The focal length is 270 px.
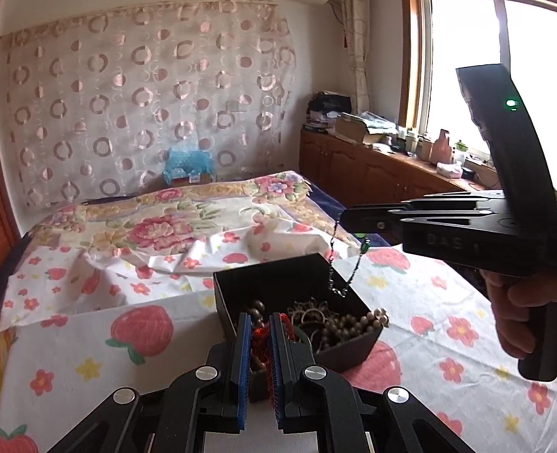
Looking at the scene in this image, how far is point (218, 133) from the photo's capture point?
195.5 cm

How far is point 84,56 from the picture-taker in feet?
3.917

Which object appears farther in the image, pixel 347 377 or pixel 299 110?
pixel 299 110

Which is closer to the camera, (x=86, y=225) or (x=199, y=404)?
(x=199, y=404)

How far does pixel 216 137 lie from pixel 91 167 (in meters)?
0.991

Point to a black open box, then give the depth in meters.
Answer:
[349,345], 0.203 meters

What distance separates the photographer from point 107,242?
89.0 centimetres

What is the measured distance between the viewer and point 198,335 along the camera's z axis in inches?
10.23

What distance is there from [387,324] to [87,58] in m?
2.140

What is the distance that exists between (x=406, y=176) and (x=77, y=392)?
161.3 centimetres

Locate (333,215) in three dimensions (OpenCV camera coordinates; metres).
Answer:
(0.250, -0.053, 1.200)

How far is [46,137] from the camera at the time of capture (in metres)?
1.289

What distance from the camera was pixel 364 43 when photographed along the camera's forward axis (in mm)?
1734

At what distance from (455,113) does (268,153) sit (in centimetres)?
152.0

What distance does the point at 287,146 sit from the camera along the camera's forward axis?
224.6cm

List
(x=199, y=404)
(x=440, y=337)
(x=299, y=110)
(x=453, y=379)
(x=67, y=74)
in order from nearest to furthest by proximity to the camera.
(x=199, y=404) → (x=453, y=379) → (x=440, y=337) → (x=67, y=74) → (x=299, y=110)

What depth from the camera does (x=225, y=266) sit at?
2.610 ft

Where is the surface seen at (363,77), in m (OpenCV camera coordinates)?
(0.695, -1.213, 1.852)

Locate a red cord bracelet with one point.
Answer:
(261, 337)
